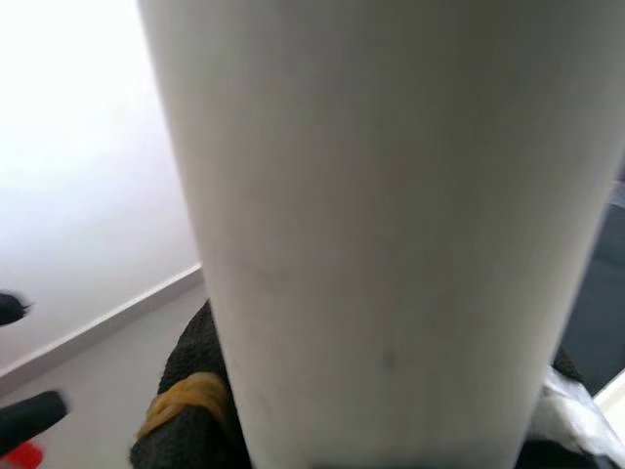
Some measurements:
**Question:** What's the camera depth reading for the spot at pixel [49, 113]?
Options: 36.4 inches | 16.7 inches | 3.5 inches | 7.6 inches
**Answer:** 36.4 inches

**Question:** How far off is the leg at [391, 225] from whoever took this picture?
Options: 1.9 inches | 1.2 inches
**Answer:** 1.9 inches

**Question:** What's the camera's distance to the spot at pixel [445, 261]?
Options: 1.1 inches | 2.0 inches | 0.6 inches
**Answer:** 2.0 inches

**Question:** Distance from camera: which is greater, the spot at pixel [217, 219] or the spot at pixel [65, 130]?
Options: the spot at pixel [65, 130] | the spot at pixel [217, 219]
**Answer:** the spot at pixel [65, 130]

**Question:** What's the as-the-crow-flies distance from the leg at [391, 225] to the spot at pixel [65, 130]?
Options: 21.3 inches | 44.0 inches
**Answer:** 44.0 inches

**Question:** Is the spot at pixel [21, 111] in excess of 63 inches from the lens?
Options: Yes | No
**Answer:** No

